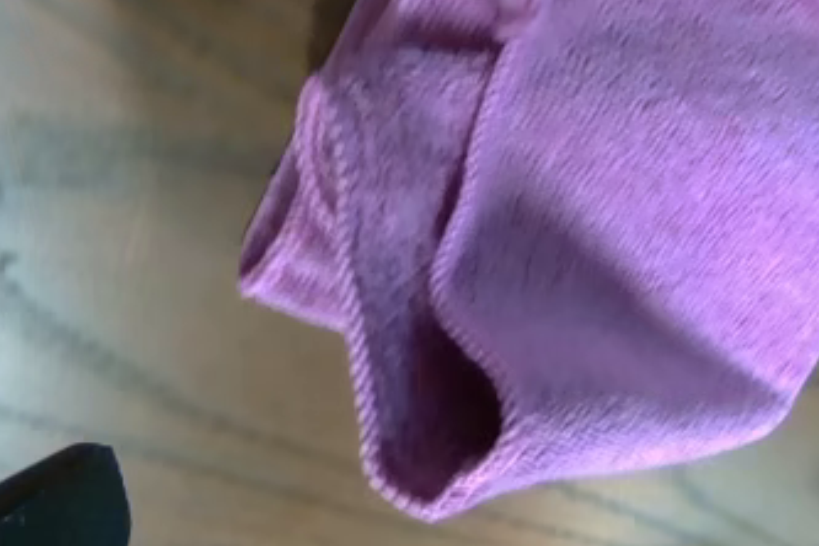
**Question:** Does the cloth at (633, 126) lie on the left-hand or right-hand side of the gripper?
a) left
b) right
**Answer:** b)

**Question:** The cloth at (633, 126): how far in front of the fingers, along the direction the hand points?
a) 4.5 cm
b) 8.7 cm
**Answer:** b)

